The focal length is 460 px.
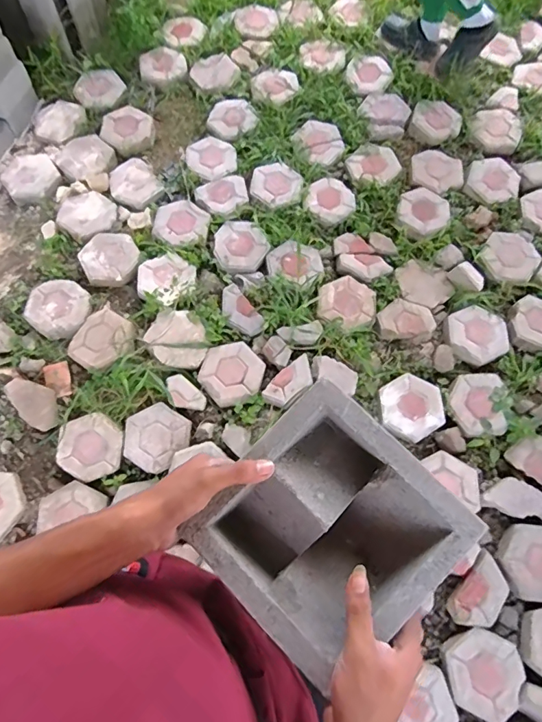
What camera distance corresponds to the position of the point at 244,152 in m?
1.848

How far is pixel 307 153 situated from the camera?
6.044 ft

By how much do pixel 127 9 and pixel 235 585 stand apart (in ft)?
7.452

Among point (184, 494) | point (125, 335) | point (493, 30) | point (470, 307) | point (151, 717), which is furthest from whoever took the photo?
point (493, 30)

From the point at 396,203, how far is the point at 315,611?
162.2 cm

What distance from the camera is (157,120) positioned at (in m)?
1.973

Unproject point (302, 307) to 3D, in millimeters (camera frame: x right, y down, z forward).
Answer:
(105, -175, 1507)

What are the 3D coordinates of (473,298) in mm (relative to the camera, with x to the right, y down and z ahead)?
(718, -222, 1626)

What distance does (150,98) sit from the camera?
1.980 meters

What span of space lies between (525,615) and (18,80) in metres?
2.547

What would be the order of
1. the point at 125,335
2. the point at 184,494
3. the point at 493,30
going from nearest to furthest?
1. the point at 184,494
2. the point at 125,335
3. the point at 493,30

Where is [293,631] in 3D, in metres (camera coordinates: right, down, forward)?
(0.020, 0.235, 0.398)

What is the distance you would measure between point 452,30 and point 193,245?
1503 millimetres

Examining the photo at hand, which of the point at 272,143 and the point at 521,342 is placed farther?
the point at 272,143

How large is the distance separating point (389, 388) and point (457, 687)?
83.6cm

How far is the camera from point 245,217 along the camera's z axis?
1.727 metres

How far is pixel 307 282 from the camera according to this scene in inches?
62.38

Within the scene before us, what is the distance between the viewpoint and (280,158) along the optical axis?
1.838 meters

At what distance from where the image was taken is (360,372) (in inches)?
59.70

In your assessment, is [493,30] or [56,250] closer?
[56,250]

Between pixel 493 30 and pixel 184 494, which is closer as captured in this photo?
pixel 184 494

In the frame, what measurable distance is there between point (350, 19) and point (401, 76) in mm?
419

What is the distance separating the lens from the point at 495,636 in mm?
1239
